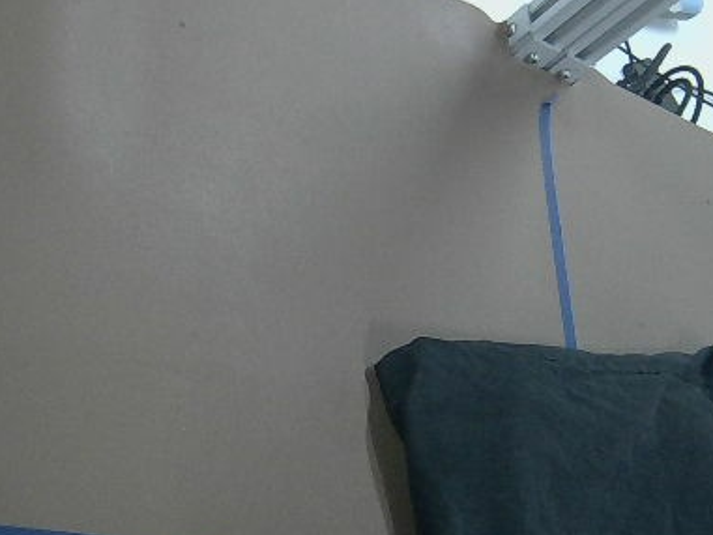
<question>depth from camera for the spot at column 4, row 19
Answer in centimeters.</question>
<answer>Its depth is about 41.7 centimeters.</answer>
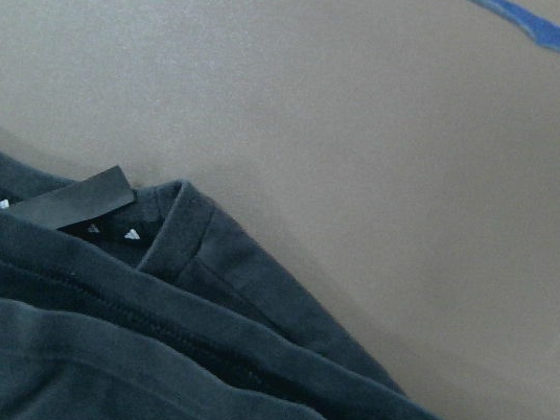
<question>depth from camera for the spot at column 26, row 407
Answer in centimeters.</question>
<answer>Its depth is about 18.4 centimeters.</answer>
